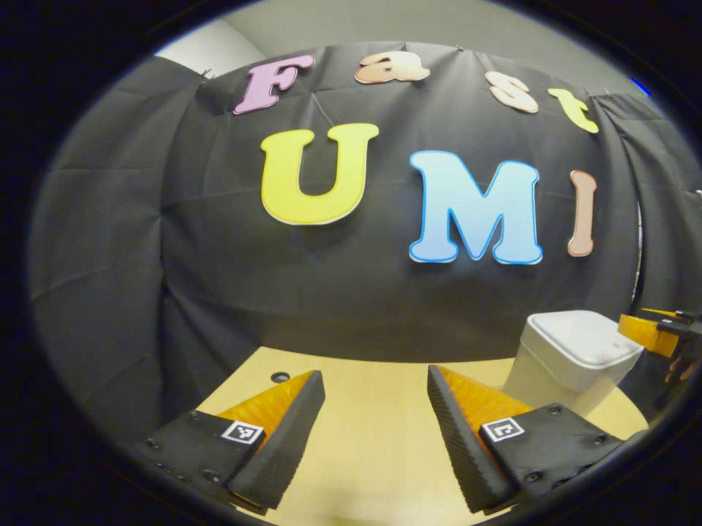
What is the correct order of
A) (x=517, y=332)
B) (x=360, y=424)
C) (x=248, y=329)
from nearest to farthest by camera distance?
(x=360, y=424) → (x=517, y=332) → (x=248, y=329)

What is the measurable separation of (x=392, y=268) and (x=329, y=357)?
1.271 ft

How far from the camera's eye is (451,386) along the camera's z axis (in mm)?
103

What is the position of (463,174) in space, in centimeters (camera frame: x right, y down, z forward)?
(27.5, -25.5, 49.9)

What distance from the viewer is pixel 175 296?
743 millimetres

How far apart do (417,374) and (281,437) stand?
0.63m

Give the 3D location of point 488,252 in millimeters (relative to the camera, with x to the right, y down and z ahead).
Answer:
(346, -33, 517)

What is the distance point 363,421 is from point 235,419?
482 millimetres

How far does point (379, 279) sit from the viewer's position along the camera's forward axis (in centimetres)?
58.7

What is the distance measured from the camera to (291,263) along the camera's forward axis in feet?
2.11

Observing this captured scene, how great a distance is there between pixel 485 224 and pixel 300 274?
1.685 feet

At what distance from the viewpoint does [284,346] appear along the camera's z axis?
703 mm

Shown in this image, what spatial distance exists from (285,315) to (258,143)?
0.62 metres

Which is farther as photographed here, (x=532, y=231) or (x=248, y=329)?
(x=248, y=329)

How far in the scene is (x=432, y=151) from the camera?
0.51 m

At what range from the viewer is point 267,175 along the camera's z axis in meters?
0.61

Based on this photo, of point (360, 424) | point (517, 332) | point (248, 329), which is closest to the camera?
point (360, 424)

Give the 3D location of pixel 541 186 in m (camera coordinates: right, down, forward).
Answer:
(0.511, -0.248, 0.448)

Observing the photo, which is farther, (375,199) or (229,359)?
(229,359)

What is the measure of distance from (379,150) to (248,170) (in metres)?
0.40

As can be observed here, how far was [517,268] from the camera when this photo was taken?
0.51 m

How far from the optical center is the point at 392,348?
24.26 inches

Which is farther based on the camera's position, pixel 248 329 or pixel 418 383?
pixel 248 329
